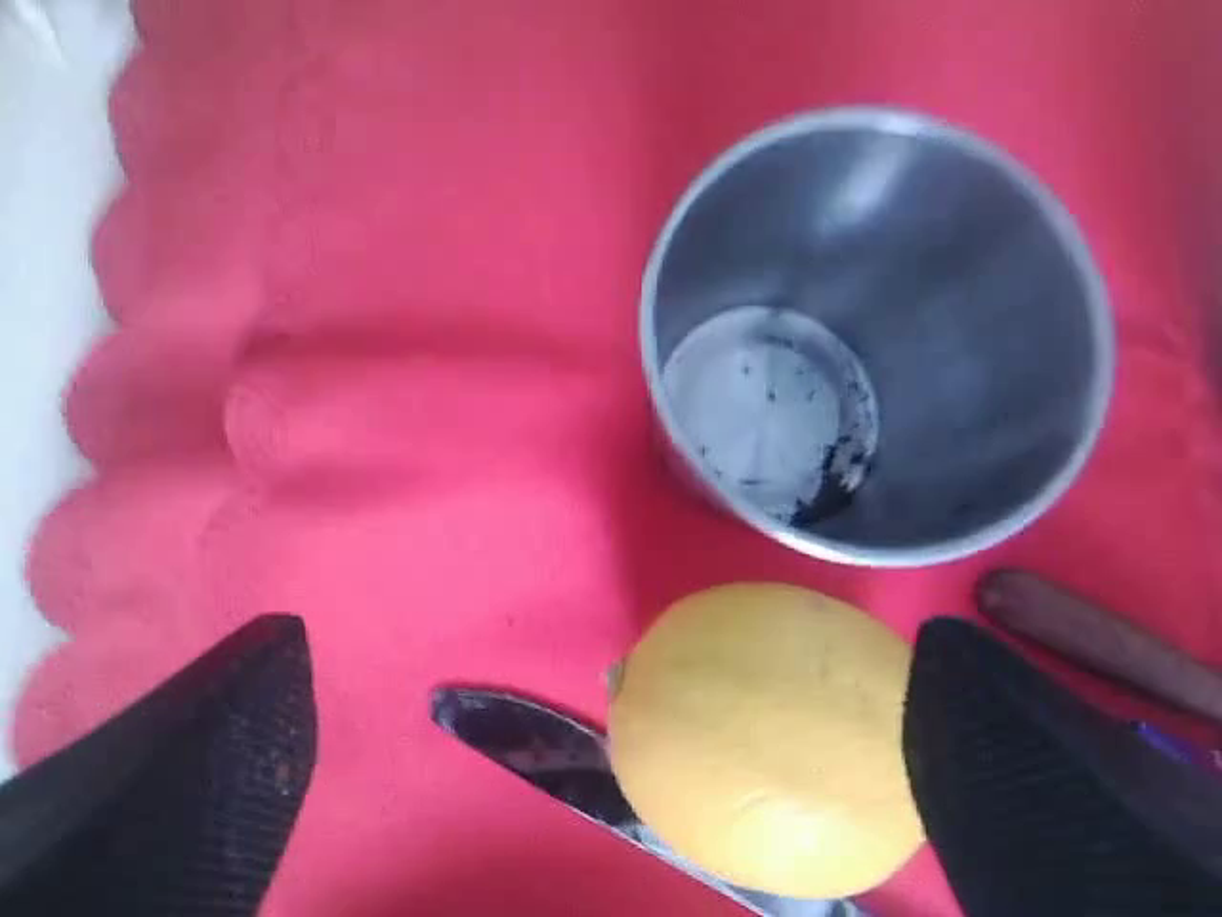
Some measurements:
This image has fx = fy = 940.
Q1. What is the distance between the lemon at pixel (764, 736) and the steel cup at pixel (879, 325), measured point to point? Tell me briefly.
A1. Somewhere around 99 mm.

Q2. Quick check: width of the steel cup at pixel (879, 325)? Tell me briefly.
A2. It's about 77 mm across.

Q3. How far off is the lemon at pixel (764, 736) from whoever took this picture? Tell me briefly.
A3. It's roughly 165 mm from the lens.

